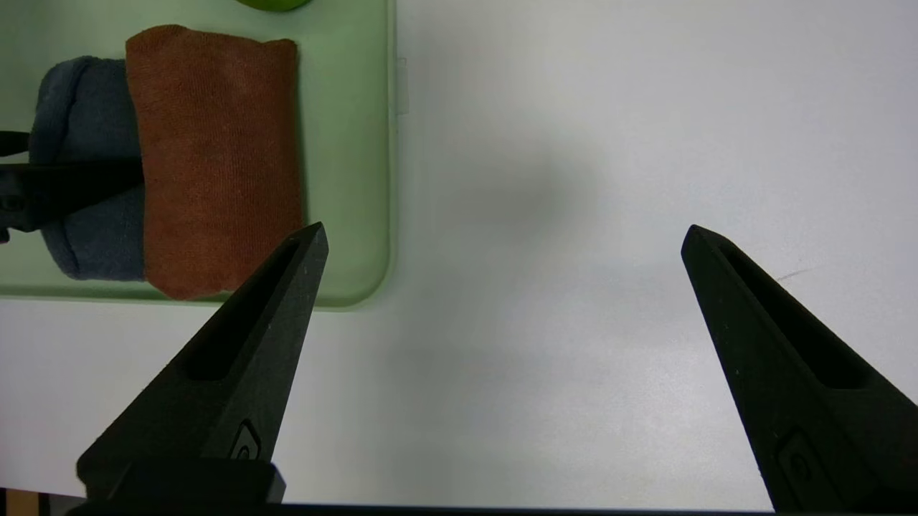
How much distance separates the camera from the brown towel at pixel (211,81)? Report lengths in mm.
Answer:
229 mm
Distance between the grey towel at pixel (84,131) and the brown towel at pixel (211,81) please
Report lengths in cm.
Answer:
8.9 cm
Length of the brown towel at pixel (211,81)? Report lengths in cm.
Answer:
13.2 cm
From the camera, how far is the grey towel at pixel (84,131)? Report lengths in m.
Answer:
0.253 m
